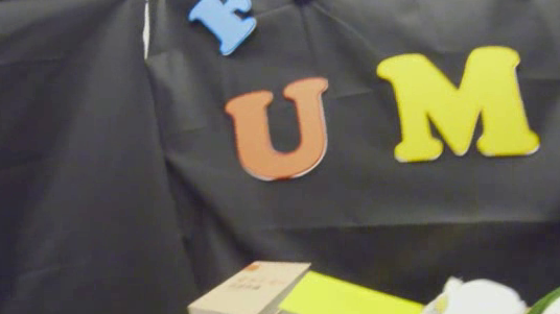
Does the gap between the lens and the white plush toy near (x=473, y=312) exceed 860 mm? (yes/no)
no

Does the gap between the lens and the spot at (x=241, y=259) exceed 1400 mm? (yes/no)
no

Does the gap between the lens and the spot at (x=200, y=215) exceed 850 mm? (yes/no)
yes

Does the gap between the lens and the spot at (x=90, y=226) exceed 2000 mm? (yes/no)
no

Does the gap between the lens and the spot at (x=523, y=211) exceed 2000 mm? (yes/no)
no

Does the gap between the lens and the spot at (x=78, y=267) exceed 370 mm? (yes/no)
yes

